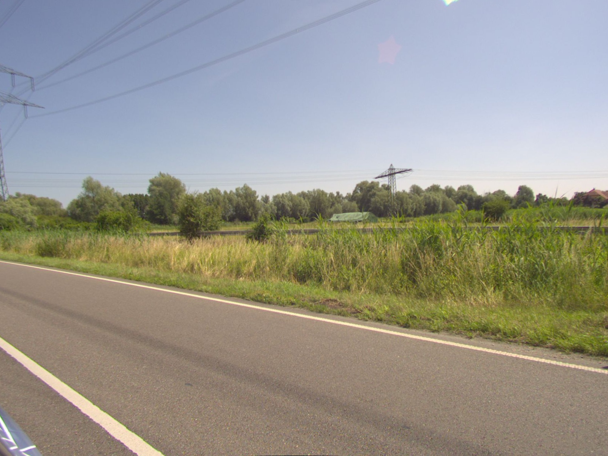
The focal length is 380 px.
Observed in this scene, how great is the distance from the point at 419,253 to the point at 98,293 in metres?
7.82

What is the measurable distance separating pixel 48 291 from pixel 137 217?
86.3ft

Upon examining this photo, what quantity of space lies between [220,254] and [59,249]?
45.6ft

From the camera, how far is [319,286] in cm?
968

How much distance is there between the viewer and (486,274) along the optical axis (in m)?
7.71

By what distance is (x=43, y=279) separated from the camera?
12.2 meters

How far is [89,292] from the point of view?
934 cm

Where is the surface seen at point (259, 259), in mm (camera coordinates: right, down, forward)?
(-1390, 970, 11846)

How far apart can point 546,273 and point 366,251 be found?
3876 mm

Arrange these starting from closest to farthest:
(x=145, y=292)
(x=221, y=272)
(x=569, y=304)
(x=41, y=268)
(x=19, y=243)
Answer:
1. (x=569, y=304)
2. (x=145, y=292)
3. (x=221, y=272)
4. (x=41, y=268)
5. (x=19, y=243)

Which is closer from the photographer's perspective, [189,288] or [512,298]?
[512,298]

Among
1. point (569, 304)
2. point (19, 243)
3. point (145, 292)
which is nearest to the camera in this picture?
point (569, 304)

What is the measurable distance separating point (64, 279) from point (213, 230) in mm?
15565

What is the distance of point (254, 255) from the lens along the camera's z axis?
40.8 feet

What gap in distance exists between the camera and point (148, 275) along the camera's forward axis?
38.4 ft

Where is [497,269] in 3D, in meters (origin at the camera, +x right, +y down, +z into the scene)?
(3.87, 0.80, 7.63)

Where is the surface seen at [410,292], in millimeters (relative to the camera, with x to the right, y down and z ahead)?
(2255, 1320, 8100)

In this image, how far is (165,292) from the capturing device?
9.23m

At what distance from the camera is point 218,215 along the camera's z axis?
90.7ft

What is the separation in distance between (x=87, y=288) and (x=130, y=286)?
1060mm

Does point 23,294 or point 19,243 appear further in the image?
point 19,243

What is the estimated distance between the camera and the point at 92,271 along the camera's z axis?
13.8m

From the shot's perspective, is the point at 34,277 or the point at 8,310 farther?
the point at 34,277
